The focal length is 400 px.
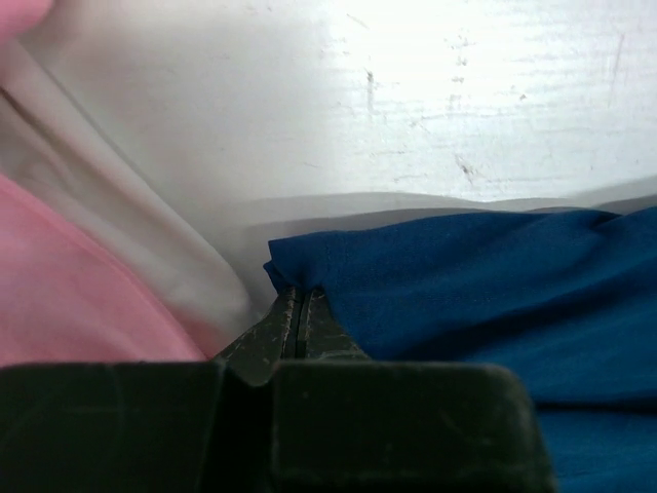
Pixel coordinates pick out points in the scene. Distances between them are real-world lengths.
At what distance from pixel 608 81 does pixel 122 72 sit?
0.170 m

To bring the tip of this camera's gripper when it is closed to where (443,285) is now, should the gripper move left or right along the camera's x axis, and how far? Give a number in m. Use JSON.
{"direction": "right", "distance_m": 0.051}

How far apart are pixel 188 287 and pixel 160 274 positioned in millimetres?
11

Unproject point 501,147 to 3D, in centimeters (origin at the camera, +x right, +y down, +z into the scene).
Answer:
(6.7, -3.8, 14.9)

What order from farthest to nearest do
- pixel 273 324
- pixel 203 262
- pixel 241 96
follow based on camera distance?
pixel 203 262 → pixel 241 96 → pixel 273 324

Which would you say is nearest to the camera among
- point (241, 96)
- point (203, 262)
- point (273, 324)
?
point (273, 324)

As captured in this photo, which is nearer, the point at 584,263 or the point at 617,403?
the point at 584,263

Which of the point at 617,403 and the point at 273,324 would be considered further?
the point at 617,403

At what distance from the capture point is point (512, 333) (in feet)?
0.510

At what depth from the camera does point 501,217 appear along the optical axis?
148mm

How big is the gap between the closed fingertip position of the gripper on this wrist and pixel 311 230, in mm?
26

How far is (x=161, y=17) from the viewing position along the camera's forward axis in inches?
5.07

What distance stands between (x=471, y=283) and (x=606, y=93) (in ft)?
0.275

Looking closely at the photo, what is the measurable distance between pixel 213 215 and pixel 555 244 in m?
0.127

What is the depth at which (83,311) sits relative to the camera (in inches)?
5.94

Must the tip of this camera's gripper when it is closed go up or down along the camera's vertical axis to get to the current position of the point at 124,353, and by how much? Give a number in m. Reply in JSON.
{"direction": "down", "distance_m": 0.023}

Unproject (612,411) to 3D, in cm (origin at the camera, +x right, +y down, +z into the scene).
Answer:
(12.7, 7.0, 17.4)

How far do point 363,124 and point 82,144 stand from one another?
97 mm

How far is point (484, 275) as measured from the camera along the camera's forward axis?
149 mm

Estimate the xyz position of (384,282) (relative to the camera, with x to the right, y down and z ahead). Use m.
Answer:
(0.024, 0.012, 0.150)

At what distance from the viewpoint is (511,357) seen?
15.6 cm

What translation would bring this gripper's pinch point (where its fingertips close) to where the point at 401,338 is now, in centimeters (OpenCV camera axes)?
(3.7, 1.7, 0.6)

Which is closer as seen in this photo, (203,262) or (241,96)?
(241,96)

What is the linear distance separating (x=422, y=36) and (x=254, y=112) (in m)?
0.062

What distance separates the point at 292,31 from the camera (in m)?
0.132

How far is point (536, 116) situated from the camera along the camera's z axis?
146 mm

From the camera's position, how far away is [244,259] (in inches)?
6.30
